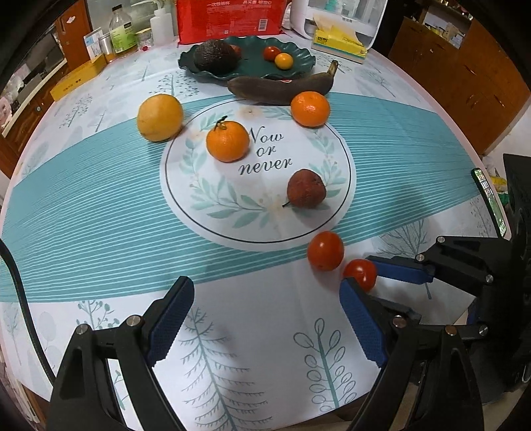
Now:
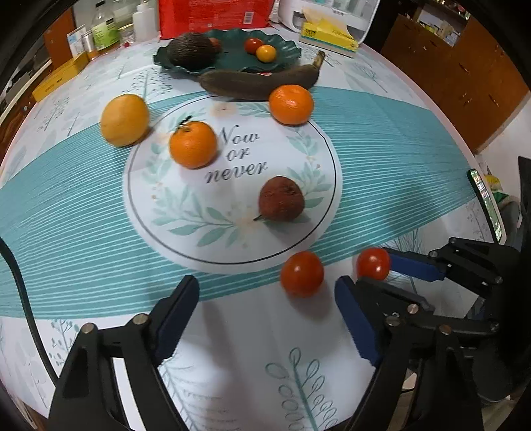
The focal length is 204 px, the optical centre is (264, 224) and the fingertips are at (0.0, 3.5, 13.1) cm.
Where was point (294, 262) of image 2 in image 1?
[319, 240]
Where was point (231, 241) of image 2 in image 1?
[263, 224]
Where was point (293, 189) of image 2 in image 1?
[316, 180]
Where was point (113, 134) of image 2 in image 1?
[151, 129]
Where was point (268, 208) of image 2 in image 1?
[296, 194]
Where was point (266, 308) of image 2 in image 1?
[294, 282]
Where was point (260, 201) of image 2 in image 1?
[288, 189]
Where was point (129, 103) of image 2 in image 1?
[166, 102]
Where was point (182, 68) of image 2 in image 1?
[209, 72]
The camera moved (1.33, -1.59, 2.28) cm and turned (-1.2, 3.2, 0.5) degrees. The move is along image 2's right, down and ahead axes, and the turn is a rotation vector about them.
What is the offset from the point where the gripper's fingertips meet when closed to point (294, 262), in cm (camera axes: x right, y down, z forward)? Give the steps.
Same point in image 1: (319, 240)
Lens distortion: small
Without the rotation = (319, 240) rotated by (1.2, -3.2, -0.5) degrees = (307, 235)
Disparity in y = 235 - 262 = -27 px
Pixels from centre = 235 - 224 = 11 px
Depth = (focal length · move down - pixels from centre · move ahead) / disparity = (204 · (-1.59) - 11 · 2.28) / (-27) = (-324.36 - 25.08) / (-27) = -349.44 / (-27) = 12.9 cm
Right of the camera = (x - centre x) · depth / focal length = (294 - 264) · 12.9 / 204 = 1.9 cm
Down from the camera = (y - centre y) · depth / focal length = (262 - 224) · 12.9 / 204 = 2.4 cm
From the fingertips = (right, down, depth) - fingertips = (1.9, 2.4, 12.9) - (0.0, 3.5, 13.1) = (1.9, -1.1, -0.2) cm
Between the fingers? maybe
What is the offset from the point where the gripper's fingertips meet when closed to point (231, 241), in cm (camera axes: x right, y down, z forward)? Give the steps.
Same point in image 1: (263, 224)
Lens distortion: small
Without the rotation = (263, 224) rotated by (1.2, -3.2, -0.5) degrees = (252, 220)
Disparity in x = 252 - 231 = 21 px
Pixels from centre = 252 - 264 = -12 px
Depth = (focal length · move right - pixels from centre · move ahead) / disparity = (204 · 1.33 - (-12) · 2.28) / 21 = (271.32 - (-27.36)) / 21 = 298.68 / 21 = 14.2 cm
Right of the camera = (x - centre x) · depth / focal length = (231 - 264) · 14.2 / 204 = -2.3 cm
Down from the camera = (y - centre y) · depth / focal length = (241 - 224) · 14.2 / 204 = 1.2 cm
From the fingertips = (right, down, depth) - fingertips = (-2.3, 1.2, 14.2) - (0.0, 3.5, 13.1) = (-2.3, -2.3, 1.1) cm
Between the fingers? no
